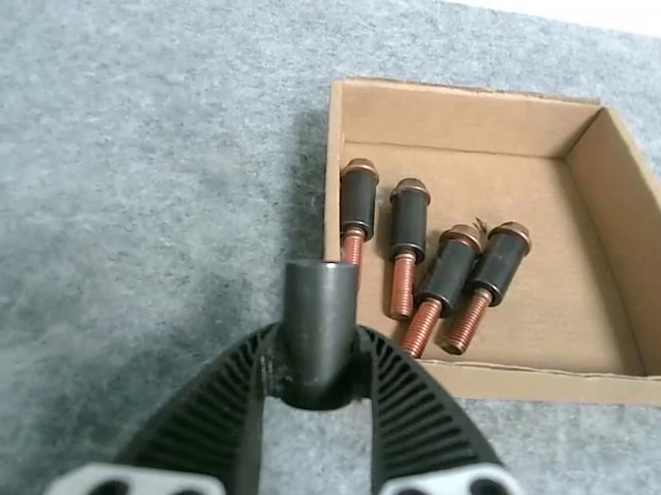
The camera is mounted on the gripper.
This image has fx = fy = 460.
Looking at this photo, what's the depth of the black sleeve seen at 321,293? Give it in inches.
4.6 in.

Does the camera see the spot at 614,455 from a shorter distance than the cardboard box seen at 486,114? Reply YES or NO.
YES.

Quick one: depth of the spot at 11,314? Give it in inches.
7.3 in.

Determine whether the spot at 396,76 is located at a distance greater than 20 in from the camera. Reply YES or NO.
NO.

